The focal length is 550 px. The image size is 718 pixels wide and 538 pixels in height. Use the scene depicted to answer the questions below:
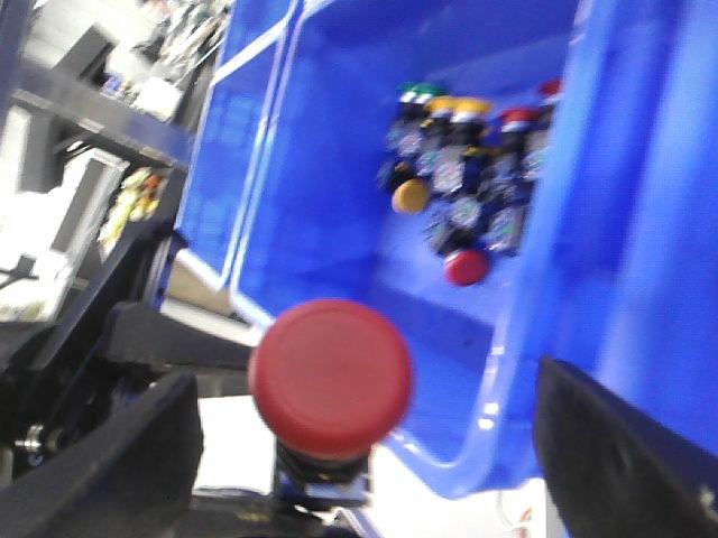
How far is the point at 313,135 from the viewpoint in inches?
23.91

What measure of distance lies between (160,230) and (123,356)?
0.206ft

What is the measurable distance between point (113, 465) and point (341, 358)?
47 millimetres

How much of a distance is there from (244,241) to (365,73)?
235 mm

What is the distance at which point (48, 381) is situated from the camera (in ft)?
0.556

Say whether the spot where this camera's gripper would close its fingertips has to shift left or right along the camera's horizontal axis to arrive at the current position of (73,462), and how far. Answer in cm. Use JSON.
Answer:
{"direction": "left", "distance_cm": 4.3}

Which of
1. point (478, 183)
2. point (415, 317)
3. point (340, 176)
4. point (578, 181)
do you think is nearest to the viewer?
point (578, 181)

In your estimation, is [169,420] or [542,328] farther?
[542,328]

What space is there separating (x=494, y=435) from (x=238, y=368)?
0.105m

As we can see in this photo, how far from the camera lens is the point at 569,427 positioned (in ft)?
0.328

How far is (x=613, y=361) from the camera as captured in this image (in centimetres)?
17.5

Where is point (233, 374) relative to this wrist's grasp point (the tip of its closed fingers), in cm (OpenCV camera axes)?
(-4.2, 0.6, 6.0)

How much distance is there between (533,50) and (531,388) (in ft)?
1.203

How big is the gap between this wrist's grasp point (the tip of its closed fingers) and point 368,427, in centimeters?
1.0

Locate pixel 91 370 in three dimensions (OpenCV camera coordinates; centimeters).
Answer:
(-8.9, 3.7, 18.2)

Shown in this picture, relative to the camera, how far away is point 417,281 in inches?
22.25

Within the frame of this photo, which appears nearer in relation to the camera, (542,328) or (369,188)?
(542,328)

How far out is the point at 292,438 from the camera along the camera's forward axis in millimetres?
109

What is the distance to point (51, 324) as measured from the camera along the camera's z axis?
0.186 metres

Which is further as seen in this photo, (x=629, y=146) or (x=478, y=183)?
(x=478, y=183)

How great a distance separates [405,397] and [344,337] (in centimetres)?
1.7

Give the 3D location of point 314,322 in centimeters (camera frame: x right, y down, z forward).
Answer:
(-1.0, 1.4, 11.7)

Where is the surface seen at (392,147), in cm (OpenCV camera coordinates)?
(3.3, -12.6, 63.0)

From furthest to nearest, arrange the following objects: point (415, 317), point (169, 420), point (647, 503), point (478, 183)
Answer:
point (415, 317)
point (478, 183)
point (169, 420)
point (647, 503)

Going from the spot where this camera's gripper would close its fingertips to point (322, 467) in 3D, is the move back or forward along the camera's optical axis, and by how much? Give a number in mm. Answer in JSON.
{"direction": "forward", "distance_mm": 28}

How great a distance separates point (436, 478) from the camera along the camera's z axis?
23.3 cm

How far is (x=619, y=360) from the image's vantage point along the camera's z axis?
173 millimetres
